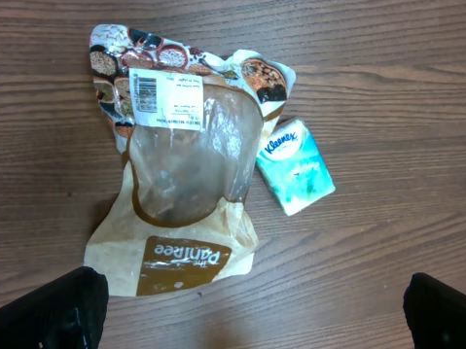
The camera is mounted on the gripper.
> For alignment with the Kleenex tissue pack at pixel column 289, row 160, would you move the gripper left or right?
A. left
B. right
B
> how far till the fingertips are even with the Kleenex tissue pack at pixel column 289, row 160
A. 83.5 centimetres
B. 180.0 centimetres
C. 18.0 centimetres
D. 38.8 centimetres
C
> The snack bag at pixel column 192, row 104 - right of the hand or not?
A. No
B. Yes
A
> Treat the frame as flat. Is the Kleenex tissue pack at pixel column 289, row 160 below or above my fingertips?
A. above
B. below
A
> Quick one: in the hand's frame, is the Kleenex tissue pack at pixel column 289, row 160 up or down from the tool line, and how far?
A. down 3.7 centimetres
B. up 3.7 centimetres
A
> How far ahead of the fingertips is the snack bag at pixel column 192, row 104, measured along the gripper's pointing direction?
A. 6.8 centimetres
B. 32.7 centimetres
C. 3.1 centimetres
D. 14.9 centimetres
D
